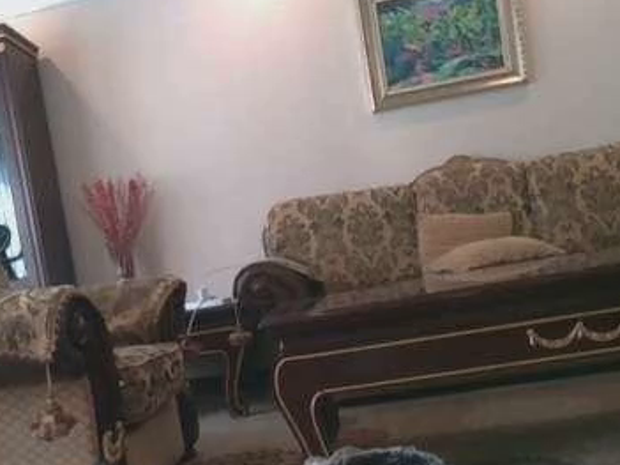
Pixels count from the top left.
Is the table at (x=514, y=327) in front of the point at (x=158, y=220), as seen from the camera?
Yep

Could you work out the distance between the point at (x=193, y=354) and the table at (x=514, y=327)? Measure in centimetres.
150 cm

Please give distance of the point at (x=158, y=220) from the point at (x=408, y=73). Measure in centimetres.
154 cm

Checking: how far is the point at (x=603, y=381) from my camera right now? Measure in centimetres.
274 cm

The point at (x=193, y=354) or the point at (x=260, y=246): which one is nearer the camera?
The point at (x=193, y=354)

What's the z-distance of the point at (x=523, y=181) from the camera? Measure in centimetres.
356 cm

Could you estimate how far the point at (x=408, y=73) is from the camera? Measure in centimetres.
385 cm

